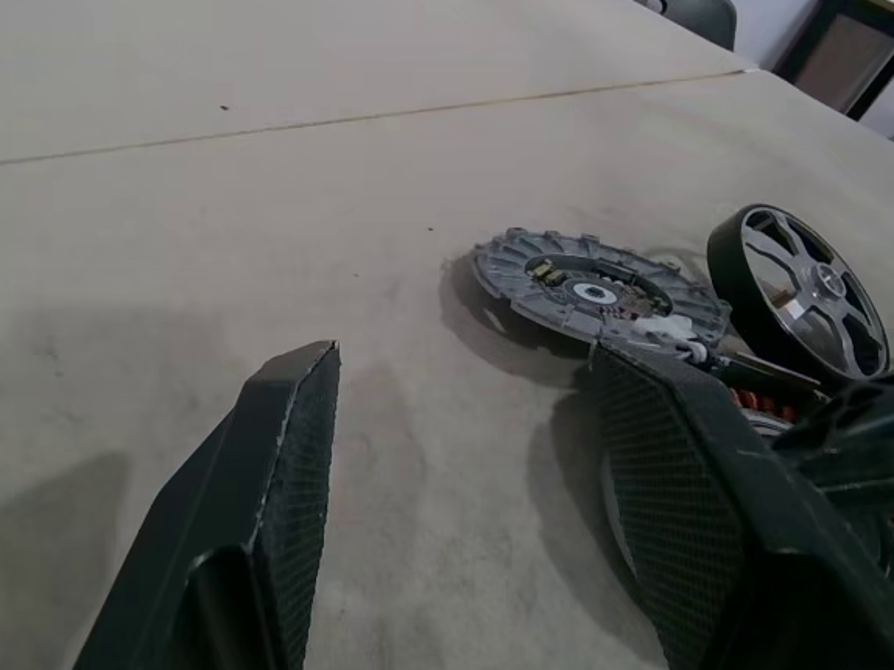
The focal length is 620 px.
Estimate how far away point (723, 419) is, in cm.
7.2
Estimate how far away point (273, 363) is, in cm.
9.9
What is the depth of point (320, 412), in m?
0.102
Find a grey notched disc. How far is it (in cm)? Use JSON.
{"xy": [591, 290], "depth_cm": 21.4}
